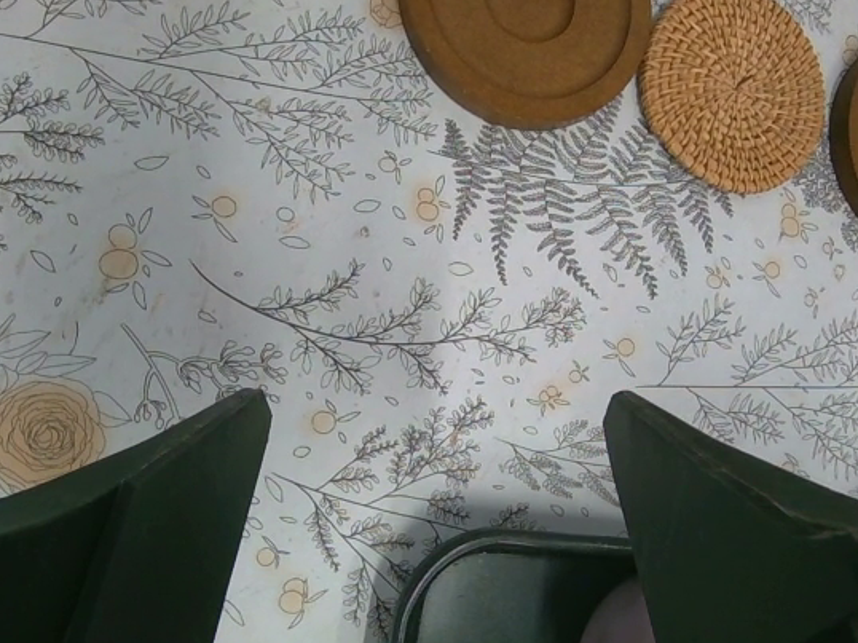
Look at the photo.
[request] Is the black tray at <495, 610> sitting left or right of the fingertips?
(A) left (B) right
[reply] (B)
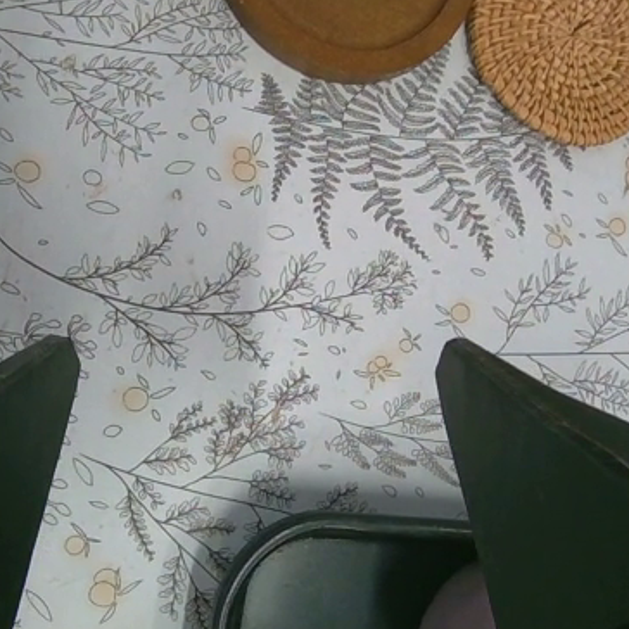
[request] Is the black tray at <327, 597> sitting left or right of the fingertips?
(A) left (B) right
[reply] (B)
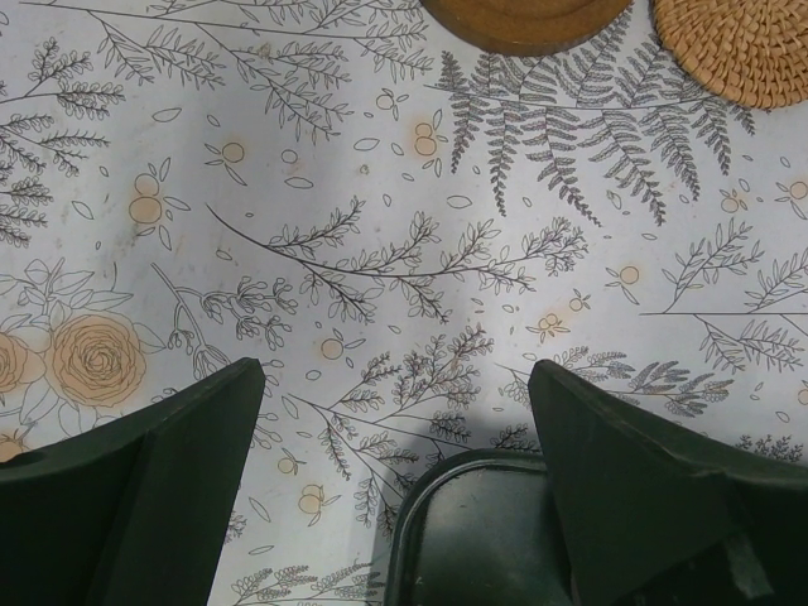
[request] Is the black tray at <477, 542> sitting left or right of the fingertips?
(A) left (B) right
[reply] (B)
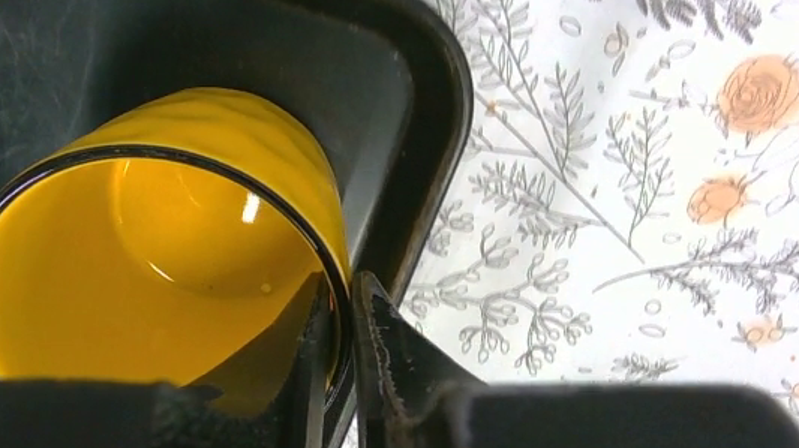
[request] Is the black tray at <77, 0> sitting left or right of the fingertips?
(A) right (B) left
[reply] (B)
